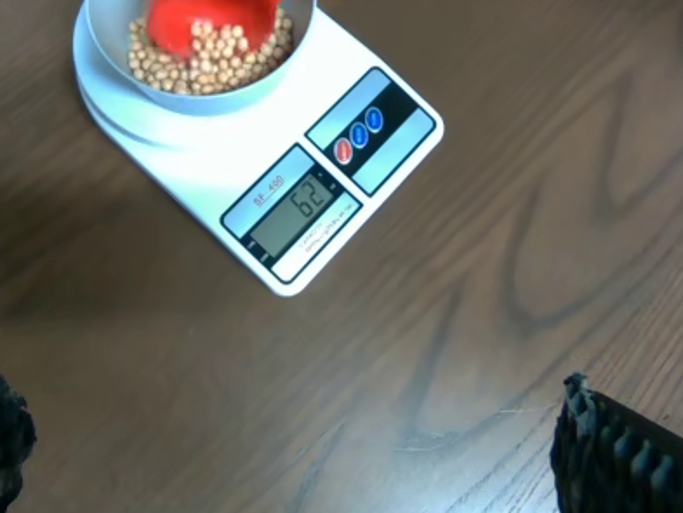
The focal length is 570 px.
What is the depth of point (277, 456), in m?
0.31
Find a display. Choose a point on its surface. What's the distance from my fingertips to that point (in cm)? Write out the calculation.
Where the fingertips would meet: pixel (290, 421), depth ≈ 9.5 cm
Display: pixel (310, 197), depth ≈ 33.7 cm
Forward = object depth − fingertip depth = 33.7 − 9.5 = 24.2 cm
Right of the fingertips ≈ 1.0 cm
Down from the fingertips ≈ -4.8 cm
Total distance = √(forward² + right² + down²) = √(24.2² + 1.0² + (-4.8)²) = 24.7 cm
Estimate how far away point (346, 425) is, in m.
0.32
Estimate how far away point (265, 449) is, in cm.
31.3
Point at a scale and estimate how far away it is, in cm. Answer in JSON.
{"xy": [282, 171], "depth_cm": 33.7}
